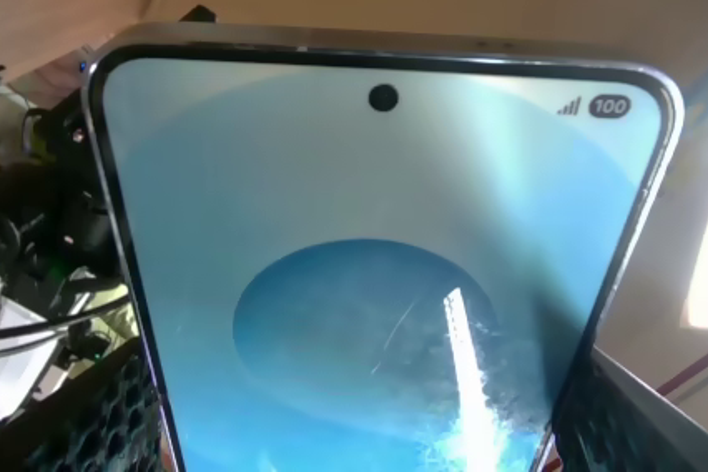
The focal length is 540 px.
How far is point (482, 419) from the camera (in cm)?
9.2
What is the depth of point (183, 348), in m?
0.084
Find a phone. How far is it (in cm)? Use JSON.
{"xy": [381, 188], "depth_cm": 7.1}
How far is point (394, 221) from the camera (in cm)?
7.4
